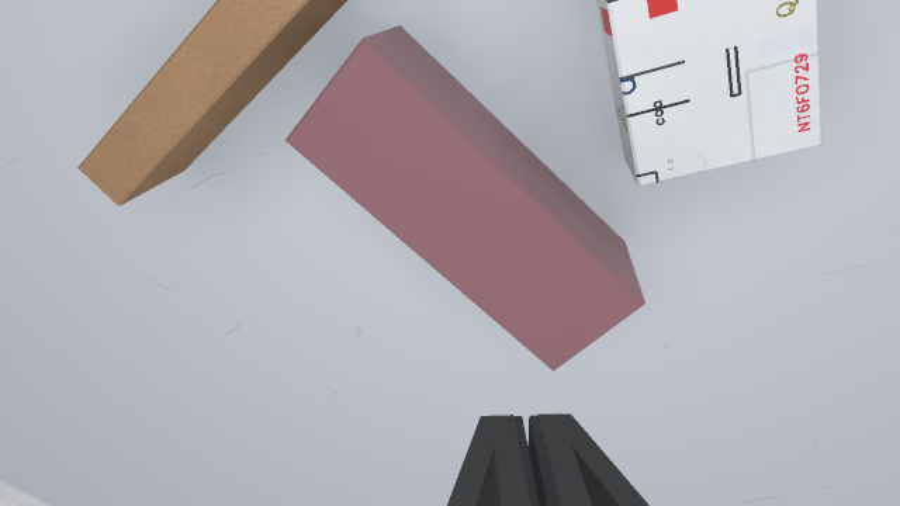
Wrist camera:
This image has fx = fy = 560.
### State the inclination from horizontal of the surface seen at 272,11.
about 0°

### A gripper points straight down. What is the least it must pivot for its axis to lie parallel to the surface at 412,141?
about 90°

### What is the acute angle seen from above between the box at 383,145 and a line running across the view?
about 42°

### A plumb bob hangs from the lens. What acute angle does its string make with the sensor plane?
about 63°

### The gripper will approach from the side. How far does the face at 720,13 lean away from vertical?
about 90°

